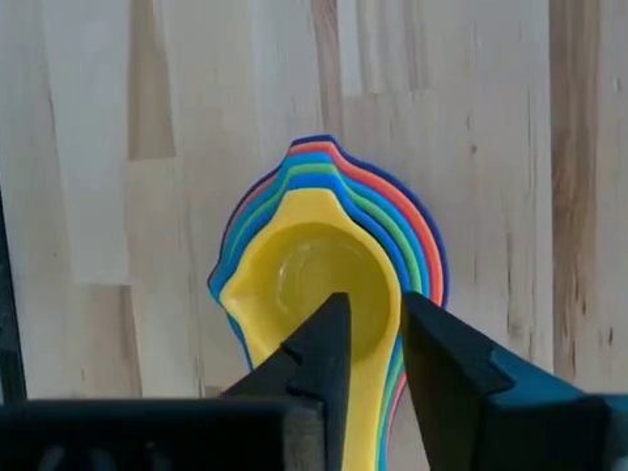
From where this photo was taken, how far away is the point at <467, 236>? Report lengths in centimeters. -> That's 18.4cm.
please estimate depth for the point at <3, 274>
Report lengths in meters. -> That's 0.280m.
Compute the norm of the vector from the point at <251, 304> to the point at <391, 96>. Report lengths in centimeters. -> Looks like 11.3cm.
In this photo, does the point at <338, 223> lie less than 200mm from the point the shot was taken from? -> yes
